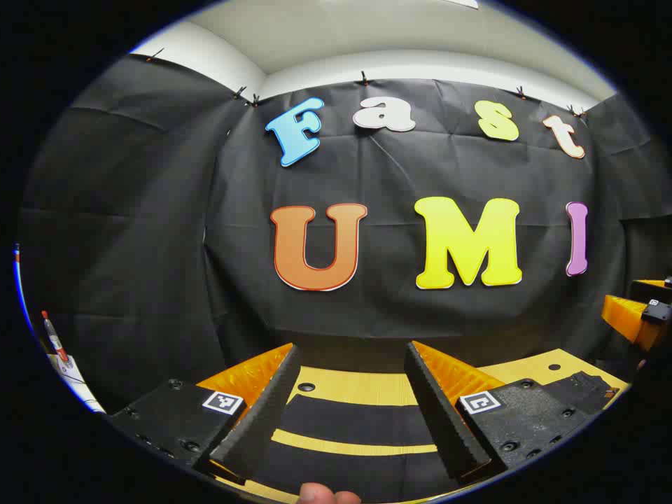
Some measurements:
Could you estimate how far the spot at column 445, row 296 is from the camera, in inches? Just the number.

22.4

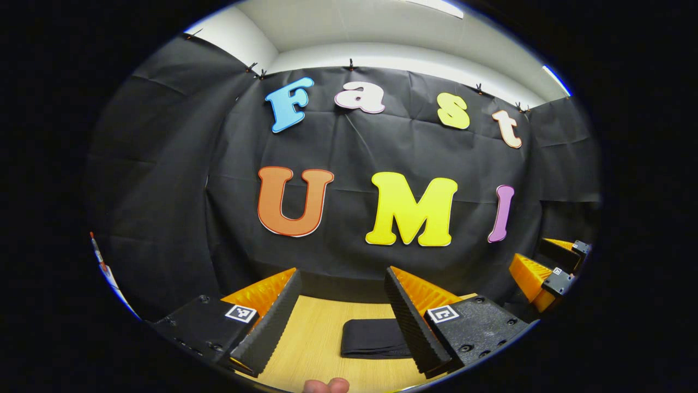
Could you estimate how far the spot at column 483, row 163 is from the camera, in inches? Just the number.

24.2

